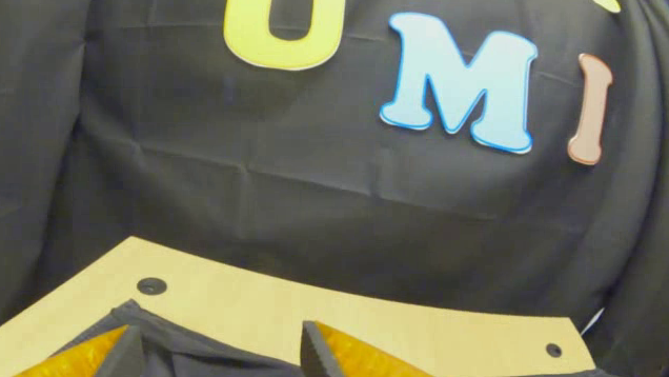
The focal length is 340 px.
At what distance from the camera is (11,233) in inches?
27.96

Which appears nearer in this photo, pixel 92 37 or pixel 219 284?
pixel 219 284

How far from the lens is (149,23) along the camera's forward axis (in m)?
0.776

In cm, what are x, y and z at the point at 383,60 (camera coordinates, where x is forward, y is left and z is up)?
(72.4, -13.1, 32.5)

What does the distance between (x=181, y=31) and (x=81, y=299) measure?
0.814 meters

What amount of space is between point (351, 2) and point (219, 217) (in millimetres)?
730

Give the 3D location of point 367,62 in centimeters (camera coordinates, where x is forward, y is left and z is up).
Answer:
(73.1, -9.4, 32.2)

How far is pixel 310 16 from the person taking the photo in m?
0.721

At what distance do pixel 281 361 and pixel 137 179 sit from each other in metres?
0.792

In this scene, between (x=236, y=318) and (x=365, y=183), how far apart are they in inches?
17.57

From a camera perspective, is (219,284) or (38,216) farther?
(38,216)

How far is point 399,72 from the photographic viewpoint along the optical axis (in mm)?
724

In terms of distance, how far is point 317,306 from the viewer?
0.642m

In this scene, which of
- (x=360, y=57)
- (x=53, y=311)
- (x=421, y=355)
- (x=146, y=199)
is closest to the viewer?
(x=53, y=311)

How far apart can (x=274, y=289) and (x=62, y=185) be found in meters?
0.962

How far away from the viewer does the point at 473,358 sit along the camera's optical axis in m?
0.535

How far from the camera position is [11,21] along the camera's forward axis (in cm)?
49.6

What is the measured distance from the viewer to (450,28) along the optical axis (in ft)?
2.222

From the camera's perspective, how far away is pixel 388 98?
0.746 metres

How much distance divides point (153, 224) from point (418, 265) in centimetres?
79.9

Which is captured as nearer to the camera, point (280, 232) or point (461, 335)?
point (461, 335)

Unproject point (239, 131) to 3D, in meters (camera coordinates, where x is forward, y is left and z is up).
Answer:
(0.821, 0.238, 0.168)

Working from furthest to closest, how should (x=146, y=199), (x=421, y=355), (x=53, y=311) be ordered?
(x=146, y=199) → (x=421, y=355) → (x=53, y=311)
